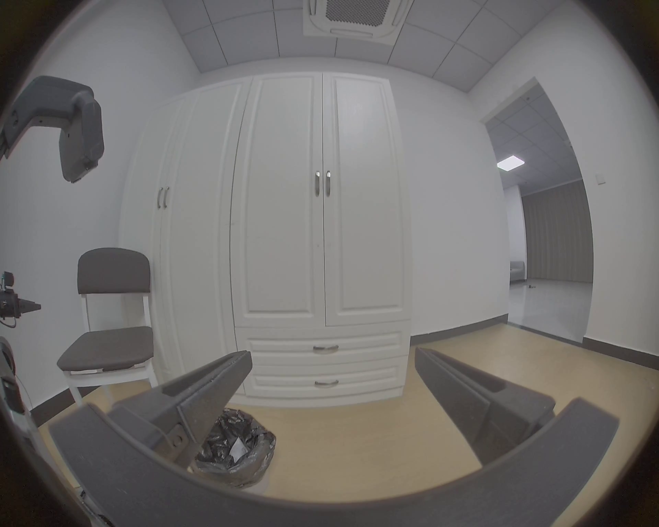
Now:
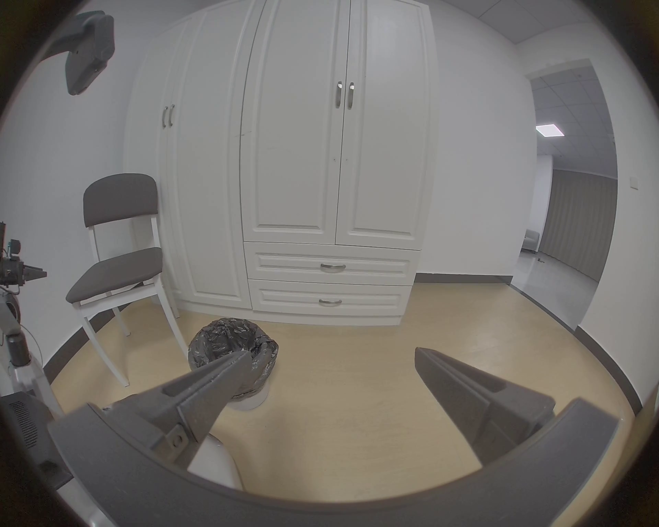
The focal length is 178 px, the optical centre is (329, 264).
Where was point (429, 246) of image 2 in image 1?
[419, 308]
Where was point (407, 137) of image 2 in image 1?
[382, 216]
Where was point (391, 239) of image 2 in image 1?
[380, 314]
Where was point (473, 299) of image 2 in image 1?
[474, 349]
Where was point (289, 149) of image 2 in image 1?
[275, 238]
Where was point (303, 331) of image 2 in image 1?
[301, 415]
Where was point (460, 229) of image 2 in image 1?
[447, 285]
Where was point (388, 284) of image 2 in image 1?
[384, 357]
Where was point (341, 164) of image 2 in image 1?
[324, 249]
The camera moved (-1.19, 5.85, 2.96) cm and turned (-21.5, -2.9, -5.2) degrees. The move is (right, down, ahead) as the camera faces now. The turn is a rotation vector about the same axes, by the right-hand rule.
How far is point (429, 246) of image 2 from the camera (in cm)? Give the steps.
In image 1: (419, 308)
Lens distortion: too large to triangulate
Depth: about 129.7 cm
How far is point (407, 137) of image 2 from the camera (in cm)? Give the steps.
In image 1: (382, 216)
Lens distortion: too large to triangulate
Depth: about 56.9 cm
